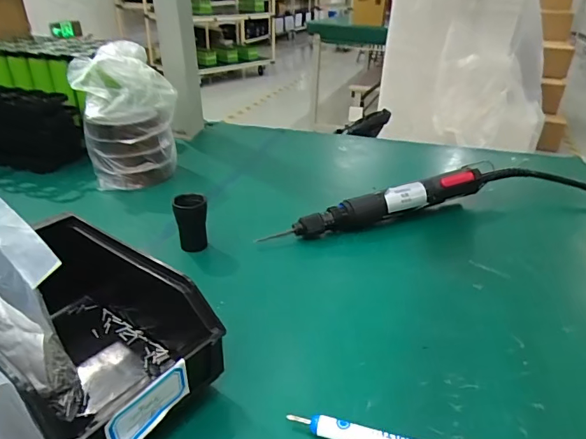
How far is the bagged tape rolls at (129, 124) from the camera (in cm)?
57.6
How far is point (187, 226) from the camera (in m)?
0.42
